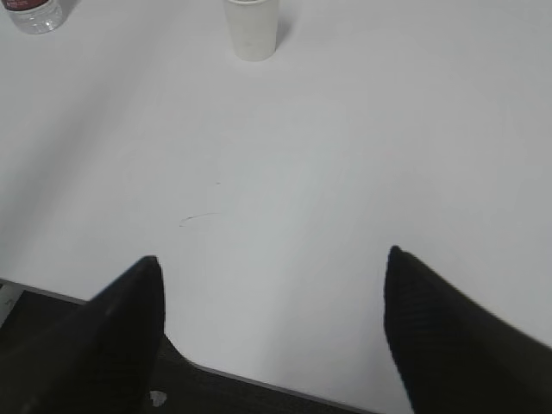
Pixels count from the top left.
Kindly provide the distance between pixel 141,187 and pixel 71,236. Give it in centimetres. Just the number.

7.5

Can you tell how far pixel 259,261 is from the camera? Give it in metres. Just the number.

0.364

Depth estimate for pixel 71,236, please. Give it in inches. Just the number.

15.0

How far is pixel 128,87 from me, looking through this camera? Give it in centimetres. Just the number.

49.7

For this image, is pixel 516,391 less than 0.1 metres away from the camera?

Yep

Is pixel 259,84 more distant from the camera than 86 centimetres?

Nope

